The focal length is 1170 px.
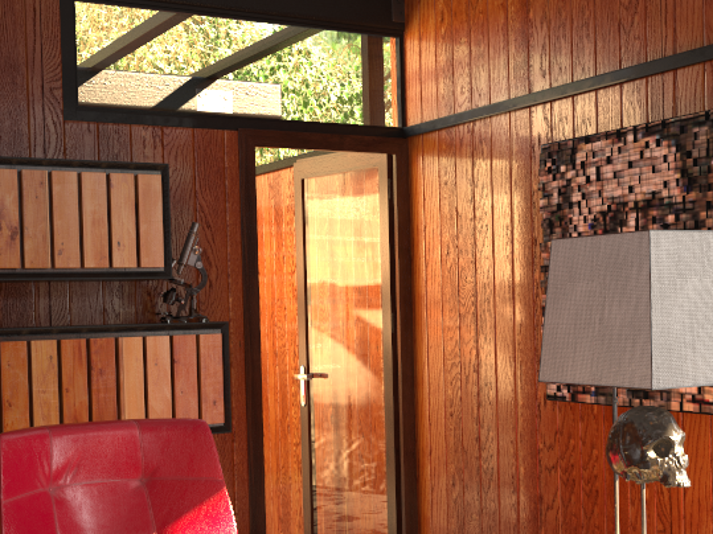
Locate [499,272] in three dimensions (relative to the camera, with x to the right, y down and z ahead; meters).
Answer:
(0.52, 0.02, 4.29)

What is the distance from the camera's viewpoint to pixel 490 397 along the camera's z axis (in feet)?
14.2

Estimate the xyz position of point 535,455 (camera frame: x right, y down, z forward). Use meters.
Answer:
(0.63, 0.67, 4.10)

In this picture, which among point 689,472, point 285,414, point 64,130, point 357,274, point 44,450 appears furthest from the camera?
point 285,414

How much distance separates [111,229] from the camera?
3.91 m

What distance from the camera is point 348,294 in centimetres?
509

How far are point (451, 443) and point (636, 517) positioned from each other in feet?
3.50

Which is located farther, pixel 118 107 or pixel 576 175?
pixel 118 107

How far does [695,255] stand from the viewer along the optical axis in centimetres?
205

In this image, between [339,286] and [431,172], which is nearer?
[431,172]

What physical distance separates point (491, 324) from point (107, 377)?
4.59ft

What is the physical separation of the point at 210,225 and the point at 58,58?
0.79 metres

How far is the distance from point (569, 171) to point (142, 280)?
1555 millimetres

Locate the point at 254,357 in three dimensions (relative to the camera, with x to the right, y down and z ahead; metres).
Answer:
(-0.39, 0.35, 4.47)

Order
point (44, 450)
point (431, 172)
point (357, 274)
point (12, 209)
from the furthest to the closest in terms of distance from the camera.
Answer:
point (357, 274) → point (431, 172) → point (12, 209) → point (44, 450)

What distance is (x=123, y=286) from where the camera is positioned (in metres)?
4.25

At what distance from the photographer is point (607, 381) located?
2.06 meters

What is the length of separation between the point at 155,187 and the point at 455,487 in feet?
5.40

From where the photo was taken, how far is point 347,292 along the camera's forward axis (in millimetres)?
5097

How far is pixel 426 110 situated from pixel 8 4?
1.60m

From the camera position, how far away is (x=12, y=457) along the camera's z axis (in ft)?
9.47

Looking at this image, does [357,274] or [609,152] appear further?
[357,274]

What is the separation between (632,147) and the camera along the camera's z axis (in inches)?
141
